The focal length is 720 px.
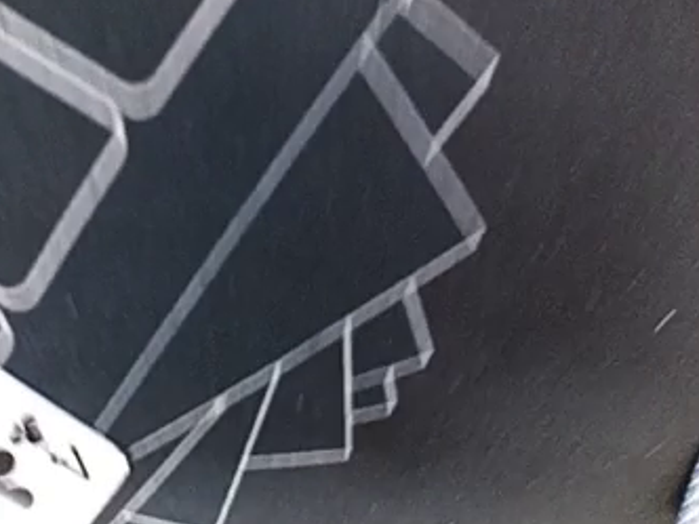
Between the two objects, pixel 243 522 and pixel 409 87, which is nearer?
pixel 409 87

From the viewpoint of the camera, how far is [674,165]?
4.46 inches

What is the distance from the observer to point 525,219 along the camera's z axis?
0.362 feet

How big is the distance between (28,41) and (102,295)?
38 mm

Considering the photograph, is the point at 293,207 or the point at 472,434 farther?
the point at 472,434

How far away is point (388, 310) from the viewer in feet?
0.363

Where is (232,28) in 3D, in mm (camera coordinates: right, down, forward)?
(-15, -31, 91)

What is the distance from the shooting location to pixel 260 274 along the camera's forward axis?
10.4cm

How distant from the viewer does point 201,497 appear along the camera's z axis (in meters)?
0.116

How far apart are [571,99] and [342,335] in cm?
5.1

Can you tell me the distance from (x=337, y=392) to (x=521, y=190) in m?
0.043

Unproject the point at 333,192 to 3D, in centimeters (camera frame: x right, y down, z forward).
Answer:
(-0.2, -1.0, 10.2)

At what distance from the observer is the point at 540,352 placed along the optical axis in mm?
120

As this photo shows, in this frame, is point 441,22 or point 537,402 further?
point 537,402

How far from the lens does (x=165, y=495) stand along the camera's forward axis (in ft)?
0.376

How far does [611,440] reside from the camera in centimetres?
13.1

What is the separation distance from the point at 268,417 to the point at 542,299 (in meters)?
0.049

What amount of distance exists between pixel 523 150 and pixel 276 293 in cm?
4.3

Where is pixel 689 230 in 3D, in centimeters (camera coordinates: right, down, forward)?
(6.1, -0.5, 11.9)

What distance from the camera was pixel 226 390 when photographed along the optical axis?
0.110 meters

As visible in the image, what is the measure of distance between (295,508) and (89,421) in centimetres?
3.9
